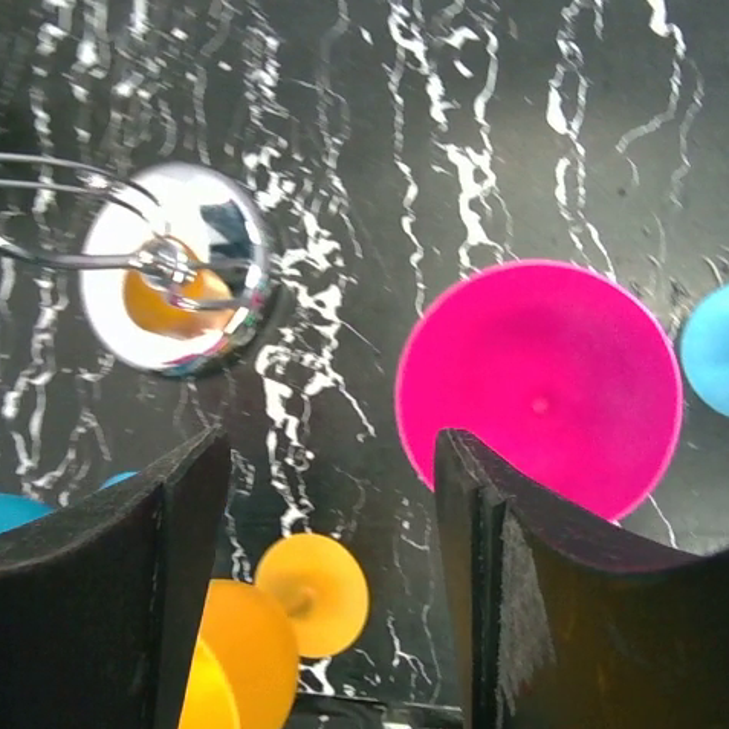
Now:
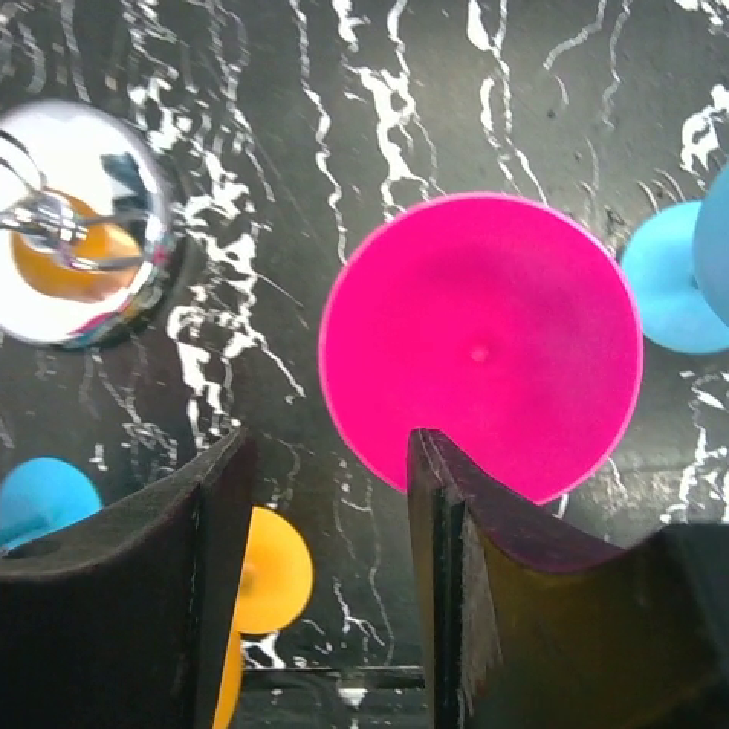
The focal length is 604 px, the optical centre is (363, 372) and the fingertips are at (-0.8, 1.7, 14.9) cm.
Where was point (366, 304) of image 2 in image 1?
[438, 349]
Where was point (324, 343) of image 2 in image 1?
[400, 386]
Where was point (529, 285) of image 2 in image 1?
[589, 346]
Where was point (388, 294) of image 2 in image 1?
[459, 342]
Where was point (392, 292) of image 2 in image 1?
[462, 341]
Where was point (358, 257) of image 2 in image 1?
[433, 311]
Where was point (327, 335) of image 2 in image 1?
[403, 379]
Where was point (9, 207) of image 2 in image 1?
[136, 250]
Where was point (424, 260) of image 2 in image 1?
[491, 315]
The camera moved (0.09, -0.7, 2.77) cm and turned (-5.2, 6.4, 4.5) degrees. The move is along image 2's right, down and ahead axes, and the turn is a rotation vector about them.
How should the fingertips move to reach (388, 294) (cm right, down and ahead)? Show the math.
In image 1: (459, 342)
Lens distortion: small, but the parallax is too slight for a reliable depth
Estimated depth: about 18.6 cm
Right of the camera = (x - centre x) * depth / focal length = (388 - 363) * 18.6 / 604 = 0.8 cm
Down from the camera = (y - centre y) * depth / focal length = (294 - 372) * 18.6 / 604 = -2.4 cm
Offset = (right, down, depth) - fingertips = (0.8, -2.4, 18.6) - (-0.8, 1.7, 14.9) = (1.6, -4.1, 3.7) cm
Between the fingers? no
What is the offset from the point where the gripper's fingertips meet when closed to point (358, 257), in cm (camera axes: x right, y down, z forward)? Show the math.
In image 1: (433, 311)
Lens distortion: small
With the camera's turn undone = (433, 311) rotated by (5.2, -6.4, -4.5) degrees = (359, 253)
Disparity in y = 253 - 257 = -4 px, too small to triangulate
Estimated depth: about 16.1 cm
Right of the camera = (x - centre x) * depth / focal length = (358 - 363) * 16.1 / 604 = -0.1 cm
Down from the camera = (y - centre y) * depth / focal length = (257 - 372) * 16.1 / 604 = -3.1 cm
Offset = (right, down, depth) - fingertips = (-0.1, -3.1, 16.1) - (-0.8, 1.7, 14.9) = (0.7, -4.8, 1.2) cm
Between the fingers? no
